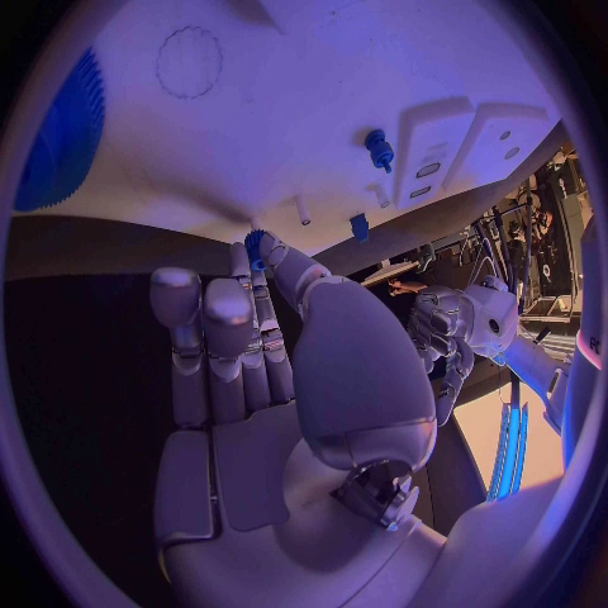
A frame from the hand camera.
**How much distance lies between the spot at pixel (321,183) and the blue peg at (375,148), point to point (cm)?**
4.5 cm

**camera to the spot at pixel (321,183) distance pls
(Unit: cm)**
11.4 cm

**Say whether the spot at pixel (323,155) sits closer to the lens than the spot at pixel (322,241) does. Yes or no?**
yes

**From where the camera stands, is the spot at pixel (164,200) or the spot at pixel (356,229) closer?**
the spot at pixel (164,200)

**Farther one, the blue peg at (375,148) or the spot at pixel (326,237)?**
the spot at pixel (326,237)

